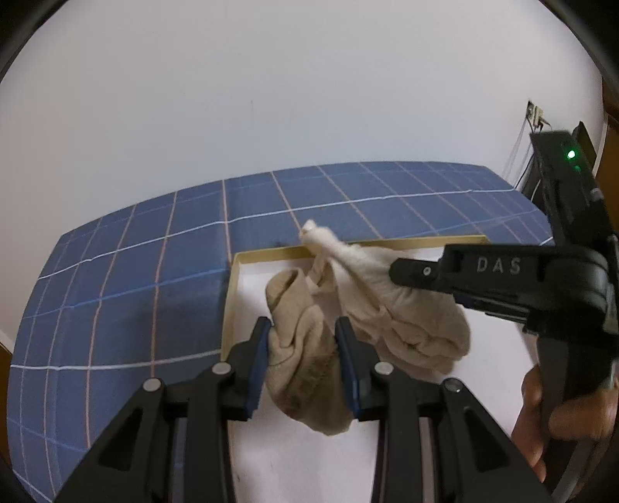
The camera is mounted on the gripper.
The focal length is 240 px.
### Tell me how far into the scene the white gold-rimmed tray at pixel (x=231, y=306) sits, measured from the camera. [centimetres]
19.4 cm

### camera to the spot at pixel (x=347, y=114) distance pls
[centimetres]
40.8 cm

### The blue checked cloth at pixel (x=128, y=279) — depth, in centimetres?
21.8 cm

